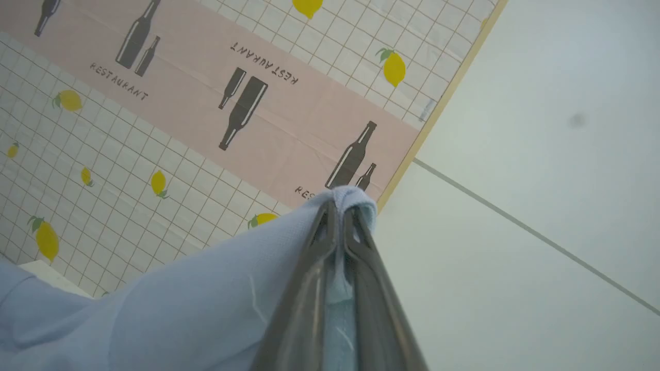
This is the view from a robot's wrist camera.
Q1. How far back from the lens is the surface at (205, 24)?
A1. The surface at (205, 24) sits about 58.0 centimeters away.

Q2. Could you estimate how far the surface at (409, 94) is from the camera?
A2. I'd estimate 57.1 centimeters.

Q3. Let me know the depth of the surface at (547, 66).
A3. About 71.5 centimeters.

Q4. is the surface at (577, 45) nearer to camera compared to the surface at (248, 86)
Return a boolean.
A4. false

Q5. Give the depth of the surface at (251, 37) relative to the camera.
A5. Depth: 57.8 centimeters.

Q6. Could you estimate how far the surface at (503, 167) is from the camera?
A6. 73.5 centimeters or so.

Q7. Give me the direct distance from the surface at (409, 94) to the surface at (577, 45).
A7. Roughly 60.0 centimeters in a straight line.

